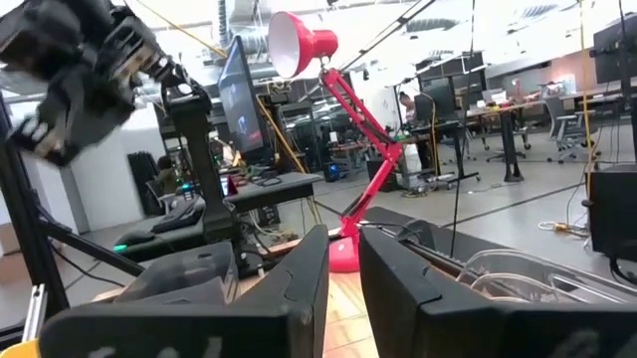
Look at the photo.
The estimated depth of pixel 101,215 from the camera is 528 cm.
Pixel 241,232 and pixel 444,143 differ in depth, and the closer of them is pixel 241,232.
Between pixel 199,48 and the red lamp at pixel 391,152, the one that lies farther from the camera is pixel 199,48.
